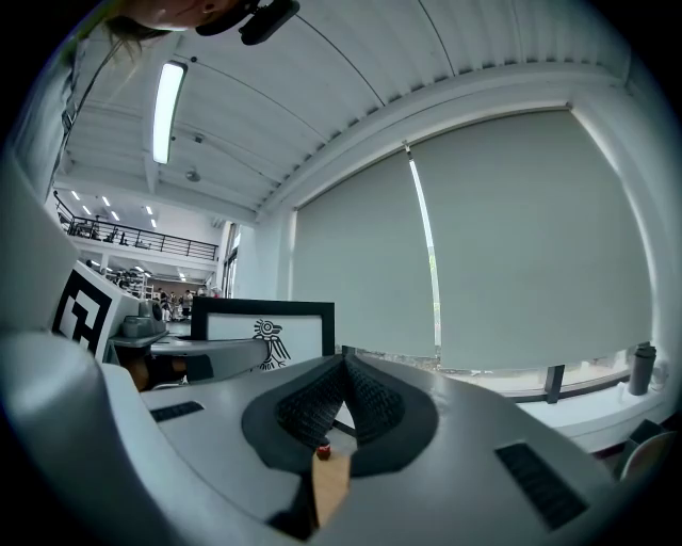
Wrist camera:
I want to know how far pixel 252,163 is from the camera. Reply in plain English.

The photo places pixel 252,163 at a depth of 1.75 meters.

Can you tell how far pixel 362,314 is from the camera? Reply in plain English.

The range from the camera to pixel 362,314 is 1.41 meters.

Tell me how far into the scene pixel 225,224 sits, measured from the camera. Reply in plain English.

The depth of pixel 225,224 is 5.92 meters.

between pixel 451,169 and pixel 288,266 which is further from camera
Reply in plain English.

Checking pixel 451,169 against pixel 288,266, the farther from the camera turns out to be pixel 288,266.

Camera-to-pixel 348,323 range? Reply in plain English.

In this image, the depth of pixel 348,323 is roughly 1.49 meters.

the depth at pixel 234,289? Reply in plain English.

Pixel 234,289 sits 3.49 meters from the camera.

